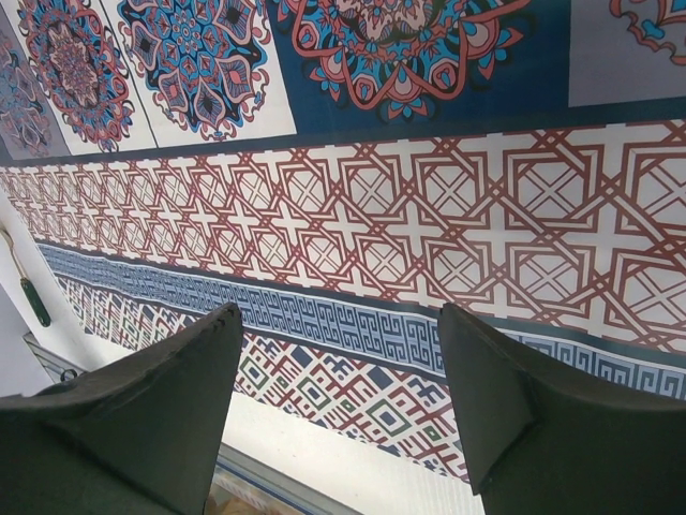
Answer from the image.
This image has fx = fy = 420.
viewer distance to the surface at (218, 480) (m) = 0.528
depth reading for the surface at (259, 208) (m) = 0.243
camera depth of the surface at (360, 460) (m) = 0.319
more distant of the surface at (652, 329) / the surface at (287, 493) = surface at (287, 493)
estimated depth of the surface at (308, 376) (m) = 0.299
